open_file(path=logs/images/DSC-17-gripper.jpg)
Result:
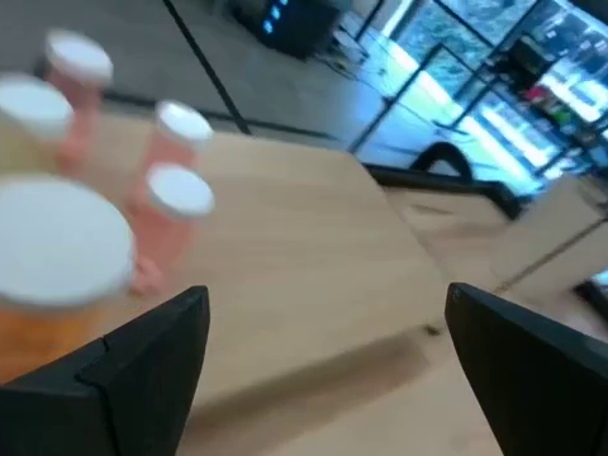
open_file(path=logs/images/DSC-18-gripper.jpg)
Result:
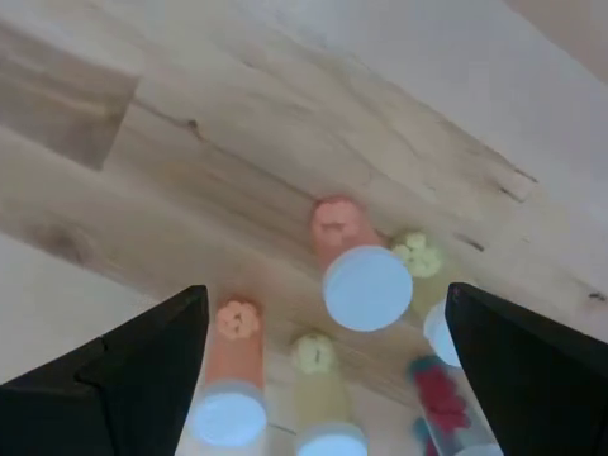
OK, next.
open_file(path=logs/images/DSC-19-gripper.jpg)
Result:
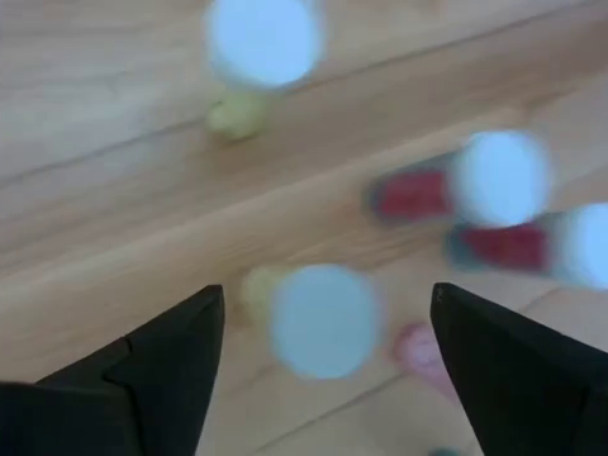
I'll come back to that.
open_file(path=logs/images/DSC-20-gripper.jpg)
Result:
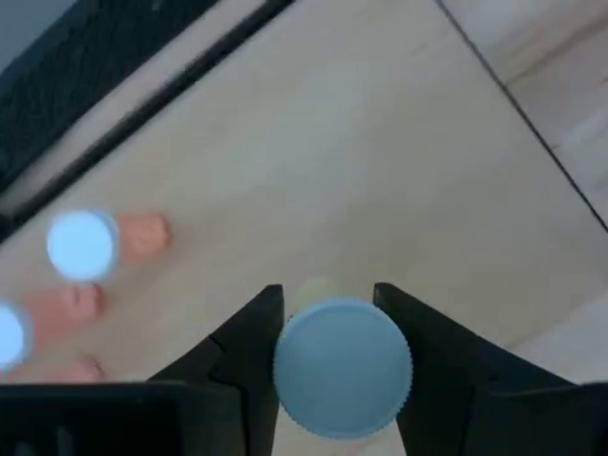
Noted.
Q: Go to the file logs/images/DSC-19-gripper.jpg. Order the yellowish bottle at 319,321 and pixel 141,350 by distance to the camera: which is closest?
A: pixel 141,350
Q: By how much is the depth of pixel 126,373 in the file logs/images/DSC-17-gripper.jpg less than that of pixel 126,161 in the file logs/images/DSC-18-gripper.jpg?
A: 0.099 m
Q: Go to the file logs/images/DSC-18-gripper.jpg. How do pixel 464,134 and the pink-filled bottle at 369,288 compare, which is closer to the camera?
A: the pink-filled bottle at 369,288
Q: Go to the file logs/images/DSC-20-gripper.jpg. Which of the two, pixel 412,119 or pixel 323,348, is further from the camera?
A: pixel 412,119
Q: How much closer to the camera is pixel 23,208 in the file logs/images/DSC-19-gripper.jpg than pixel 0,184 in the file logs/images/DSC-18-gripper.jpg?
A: 0.031 m
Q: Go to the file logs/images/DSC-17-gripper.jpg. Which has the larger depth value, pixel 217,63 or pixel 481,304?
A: pixel 217,63
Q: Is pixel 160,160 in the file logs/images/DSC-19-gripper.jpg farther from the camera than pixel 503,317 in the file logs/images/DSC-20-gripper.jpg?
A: no
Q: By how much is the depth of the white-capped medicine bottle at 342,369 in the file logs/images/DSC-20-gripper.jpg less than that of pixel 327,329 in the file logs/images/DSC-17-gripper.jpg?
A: 0.168 m
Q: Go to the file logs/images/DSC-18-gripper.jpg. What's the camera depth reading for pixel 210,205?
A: 0.173 m
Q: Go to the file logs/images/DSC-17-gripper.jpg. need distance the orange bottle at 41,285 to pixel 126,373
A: 0.044 m
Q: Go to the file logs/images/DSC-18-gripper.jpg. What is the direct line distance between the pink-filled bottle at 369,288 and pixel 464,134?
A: 0.087 m
